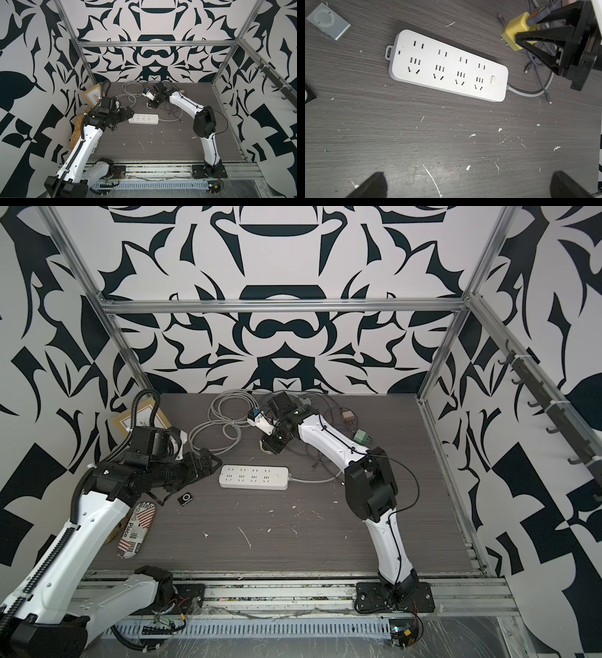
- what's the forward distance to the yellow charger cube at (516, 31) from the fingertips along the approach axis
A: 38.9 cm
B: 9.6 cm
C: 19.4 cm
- C
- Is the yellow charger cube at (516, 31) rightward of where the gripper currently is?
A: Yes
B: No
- A
